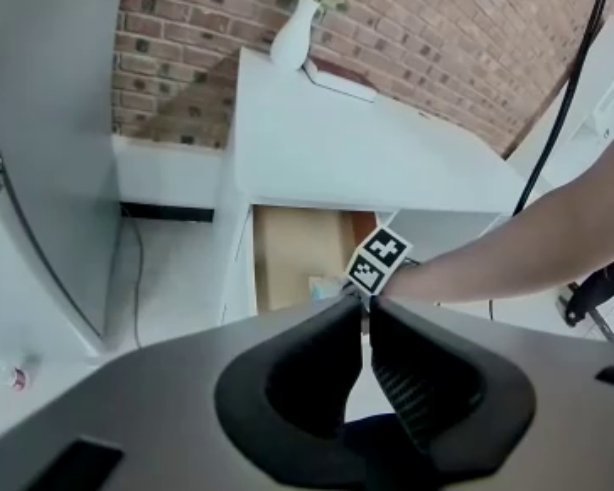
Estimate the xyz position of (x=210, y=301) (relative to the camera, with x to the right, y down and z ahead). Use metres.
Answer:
(-0.374, 0.221, 1.024)

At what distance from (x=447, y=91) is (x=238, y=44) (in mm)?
956

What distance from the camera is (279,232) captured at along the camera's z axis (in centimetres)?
59.3

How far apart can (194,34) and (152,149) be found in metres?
0.443

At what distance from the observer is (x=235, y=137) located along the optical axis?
0.370 meters

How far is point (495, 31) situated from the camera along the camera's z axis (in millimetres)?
669

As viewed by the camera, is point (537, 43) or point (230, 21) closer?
point (230, 21)

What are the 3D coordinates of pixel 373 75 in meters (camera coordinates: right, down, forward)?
(0.237, -0.652, 0.811)

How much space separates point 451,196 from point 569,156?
229.8cm

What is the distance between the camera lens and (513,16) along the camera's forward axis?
595mm

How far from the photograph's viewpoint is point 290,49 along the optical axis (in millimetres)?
592

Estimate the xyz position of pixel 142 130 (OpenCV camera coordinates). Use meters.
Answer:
(-0.618, -0.373, 0.826)

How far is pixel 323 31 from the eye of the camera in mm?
642

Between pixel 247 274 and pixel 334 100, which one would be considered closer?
pixel 247 274

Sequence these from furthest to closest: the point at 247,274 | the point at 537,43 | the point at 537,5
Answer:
the point at 537,43
the point at 537,5
the point at 247,274

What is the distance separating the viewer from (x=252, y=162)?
1.148ft

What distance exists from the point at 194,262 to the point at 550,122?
7.427 ft

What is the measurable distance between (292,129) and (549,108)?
6.216 feet

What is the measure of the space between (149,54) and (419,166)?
34.35 inches

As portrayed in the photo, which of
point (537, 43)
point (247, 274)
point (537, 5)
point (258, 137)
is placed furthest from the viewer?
point (537, 43)

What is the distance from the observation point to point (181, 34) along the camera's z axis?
1.910 feet

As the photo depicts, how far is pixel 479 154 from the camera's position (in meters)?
0.921

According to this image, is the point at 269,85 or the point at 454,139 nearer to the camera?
the point at 269,85
